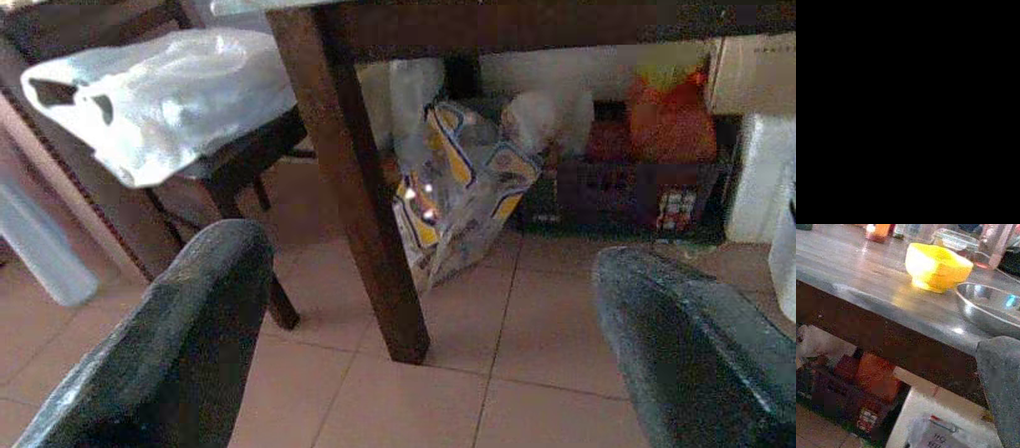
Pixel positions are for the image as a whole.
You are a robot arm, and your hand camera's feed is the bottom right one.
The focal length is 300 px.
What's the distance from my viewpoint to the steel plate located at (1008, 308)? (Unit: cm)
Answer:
47.3 cm
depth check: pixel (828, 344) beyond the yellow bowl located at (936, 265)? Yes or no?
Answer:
yes
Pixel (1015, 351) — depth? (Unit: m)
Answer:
0.088 m
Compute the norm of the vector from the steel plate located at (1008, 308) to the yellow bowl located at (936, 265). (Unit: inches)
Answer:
5.1 in
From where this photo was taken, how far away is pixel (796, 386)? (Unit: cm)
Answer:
110.2 cm
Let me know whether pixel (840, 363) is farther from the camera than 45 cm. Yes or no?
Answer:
yes
